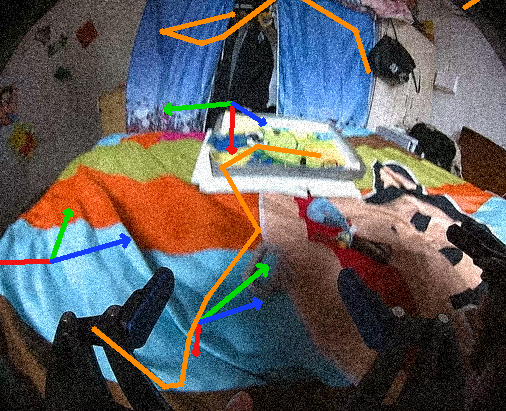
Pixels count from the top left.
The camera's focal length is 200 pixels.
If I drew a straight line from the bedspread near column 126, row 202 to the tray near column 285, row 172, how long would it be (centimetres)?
31.3 cm
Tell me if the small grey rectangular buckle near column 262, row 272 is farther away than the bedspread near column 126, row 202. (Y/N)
N
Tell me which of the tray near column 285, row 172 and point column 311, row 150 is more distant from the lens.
Point column 311, row 150
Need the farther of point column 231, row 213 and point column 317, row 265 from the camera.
Point column 231, row 213
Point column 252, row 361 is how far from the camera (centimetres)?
14.3 cm
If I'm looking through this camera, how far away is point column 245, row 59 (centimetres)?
88.9 cm
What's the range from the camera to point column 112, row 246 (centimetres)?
19.6 cm
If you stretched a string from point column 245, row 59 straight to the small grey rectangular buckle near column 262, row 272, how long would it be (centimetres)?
119.5 cm
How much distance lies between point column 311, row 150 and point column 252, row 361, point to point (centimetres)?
47.0 cm
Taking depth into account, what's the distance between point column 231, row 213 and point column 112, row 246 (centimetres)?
19.5 cm
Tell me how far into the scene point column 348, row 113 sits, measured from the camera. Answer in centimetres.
102.9 cm
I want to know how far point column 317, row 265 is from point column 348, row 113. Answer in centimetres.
118.2 cm
